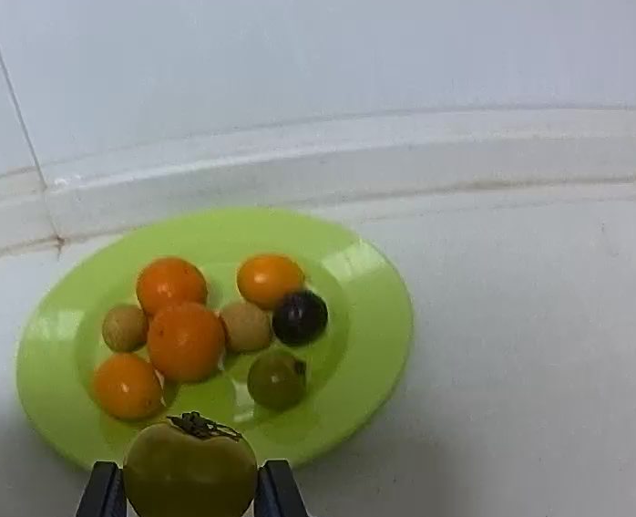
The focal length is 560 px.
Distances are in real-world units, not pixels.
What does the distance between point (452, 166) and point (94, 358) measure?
296 mm

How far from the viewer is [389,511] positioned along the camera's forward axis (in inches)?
8.76

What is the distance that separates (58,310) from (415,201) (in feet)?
0.880

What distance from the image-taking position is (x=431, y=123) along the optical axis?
16.52 inches

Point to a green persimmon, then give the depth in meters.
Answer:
(191, 480), 0.109 meters

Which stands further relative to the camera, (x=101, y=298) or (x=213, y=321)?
(x=101, y=298)

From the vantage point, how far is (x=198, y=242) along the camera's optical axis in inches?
14.53

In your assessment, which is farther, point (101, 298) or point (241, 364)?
point (101, 298)

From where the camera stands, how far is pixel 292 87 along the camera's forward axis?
0.391 metres

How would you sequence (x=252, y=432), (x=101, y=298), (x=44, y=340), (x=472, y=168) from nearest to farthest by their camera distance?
(x=252, y=432), (x=44, y=340), (x=101, y=298), (x=472, y=168)

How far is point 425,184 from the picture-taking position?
1.418 ft

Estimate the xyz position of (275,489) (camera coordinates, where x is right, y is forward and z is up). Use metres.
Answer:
(-0.007, 0.107, -0.046)

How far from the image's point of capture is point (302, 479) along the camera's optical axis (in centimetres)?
23.7

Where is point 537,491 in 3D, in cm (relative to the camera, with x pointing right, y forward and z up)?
(10.4, 22.6, -9.9)

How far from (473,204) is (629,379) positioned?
18.8cm

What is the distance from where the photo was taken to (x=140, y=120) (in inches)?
15.19

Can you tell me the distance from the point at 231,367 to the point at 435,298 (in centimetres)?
13.1

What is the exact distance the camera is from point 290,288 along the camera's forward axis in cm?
31.1
